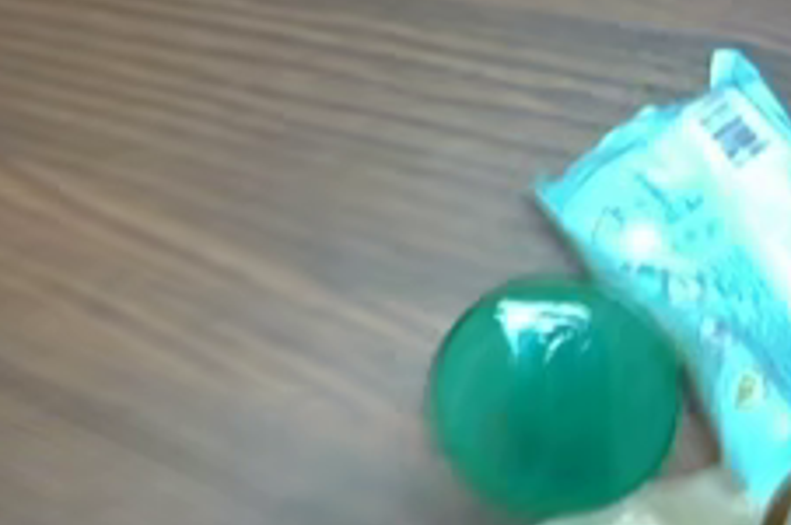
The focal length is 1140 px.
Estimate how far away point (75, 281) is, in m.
0.411
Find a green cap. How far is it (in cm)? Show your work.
Location: (551, 369)
Endpoints: (467, 313), (640, 486)
Span in pixels = sqrt((640 - 467)^2 + (486 - 313)^2) = 245 px
Actual span ≈ 6.2 cm
Distance from the camera = focal length * actual span / span in pixels = 1140 * 6.2 / 245 = 28.8 cm
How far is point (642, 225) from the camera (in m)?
0.348
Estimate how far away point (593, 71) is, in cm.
37.3
